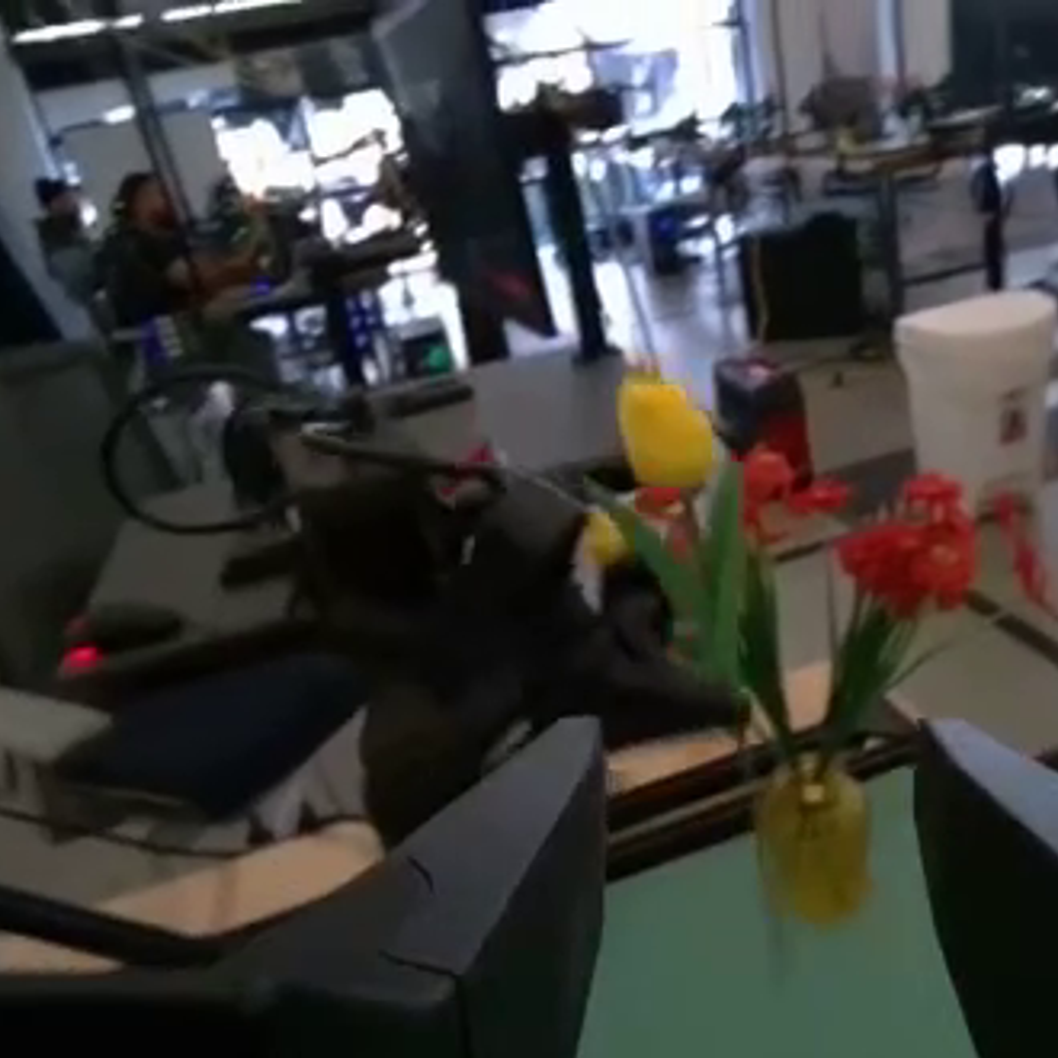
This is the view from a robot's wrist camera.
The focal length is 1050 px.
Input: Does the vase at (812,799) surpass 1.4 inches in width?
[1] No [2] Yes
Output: 2
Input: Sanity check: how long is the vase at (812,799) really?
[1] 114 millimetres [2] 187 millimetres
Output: 1
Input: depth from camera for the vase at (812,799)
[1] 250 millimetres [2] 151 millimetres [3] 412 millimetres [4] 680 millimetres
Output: 4
